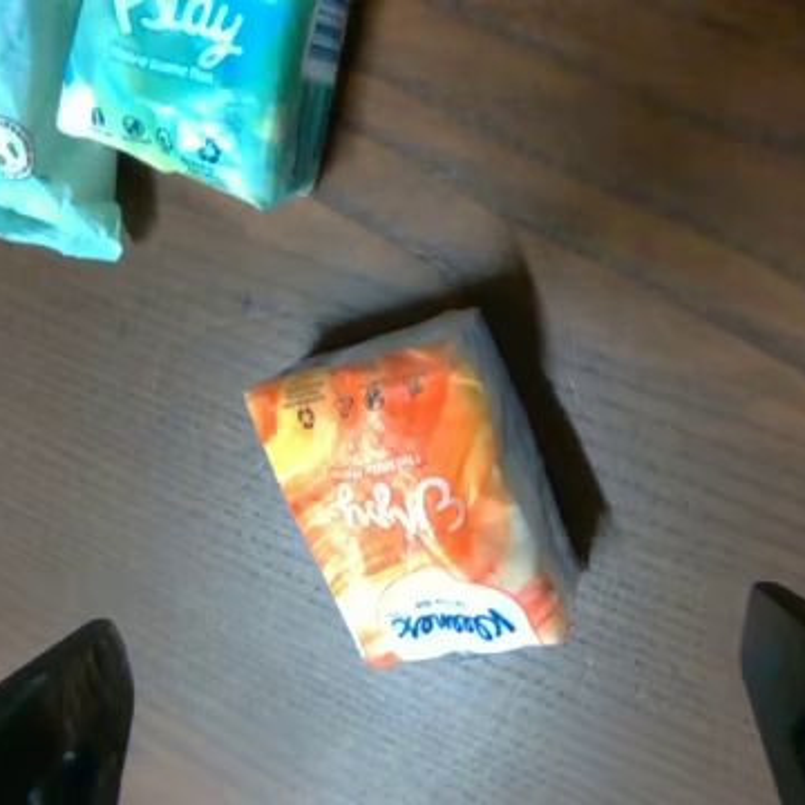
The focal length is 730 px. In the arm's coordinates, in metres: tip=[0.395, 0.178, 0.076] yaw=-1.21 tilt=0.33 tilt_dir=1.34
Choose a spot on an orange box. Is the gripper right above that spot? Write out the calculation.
Orange box: at (399, 439)
Spot straight below the gripper: (491, 504)
Offset right in the picture ≈ -0.019 m
Offset up in the picture ≈ 0.014 m
Picture right, in the arm's axes = (cos(yaw), sin(yaw)) = (cos(-1.21), sin(-1.21)) = (0.353, -0.936)
Picture up, in the arm's axes = (-sin(yaw), cos(yaw)) = (0.936, 0.353)
Move = offset right × picture right + offset up × picture up = -0.019 × (0.353, -0.936) + 0.014 × (0.936, 0.353) = (0.006, 0.023) m
Goal = tip + move = (0.395, 0.178) + (0.006, 0.023) = (0.401, 0.201) m
Length of the move = √(0.006² + 0.023²) = 0.024 m
Lined up (within 0.02 m)? 0.024 ≥ 0.02, so no
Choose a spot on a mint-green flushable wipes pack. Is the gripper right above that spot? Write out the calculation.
Mint-green flushable wipes pack: at (200, 81)
Spot straight below the gripper: (491, 504)
Offset right in the picture ≈ -0.058 m
Offset up in the picture ≈ 0.082 m
Picture right, in the arm's axes = (cos(yaw), sin(yaw)) = (cos(-1.21), sin(-1.21)) = (0.353, -0.936)
Picture up, in the arm's axes = (-sin(yaw), cos(yaw)) = (0.936, 0.353)
Move = offset right × picture right + offset up × picture up = -0.058 × (0.353, -0.936) + 0.082 × (0.936, 0.353) = (0.056, 0.083) m
Goal = tip + move = (0.395, 0.178) + (0.056, 0.083) = (0.451, 0.261) m
Length of the move = √(0.056² + 0.083²) = 0.100 m
Lined up (within 0.02 m)? 0.100 ≥ 0.02, so no
